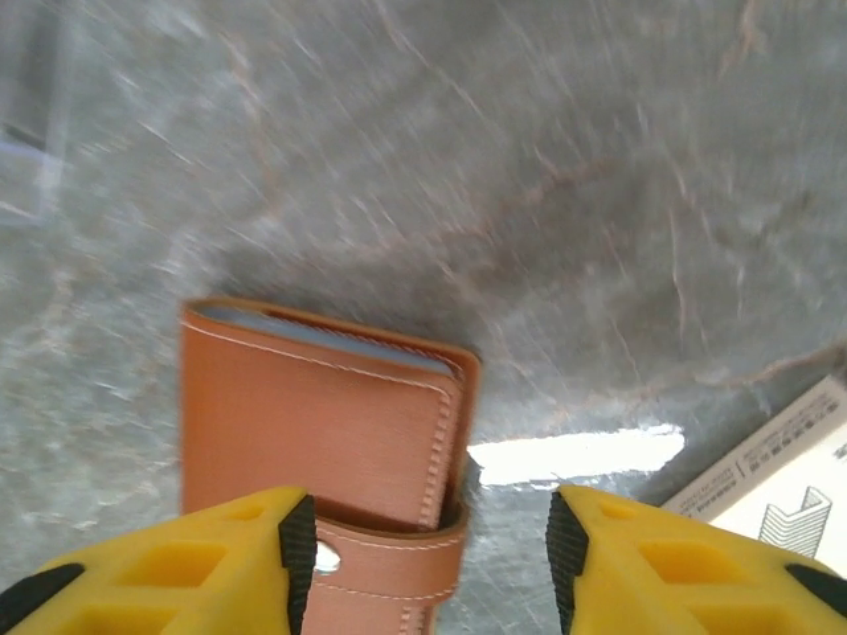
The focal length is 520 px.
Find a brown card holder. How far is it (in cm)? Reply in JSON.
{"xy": [346, 410], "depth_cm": 11.8}
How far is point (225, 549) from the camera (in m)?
0.068
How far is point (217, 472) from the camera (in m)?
0.134
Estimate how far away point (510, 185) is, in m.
0.115
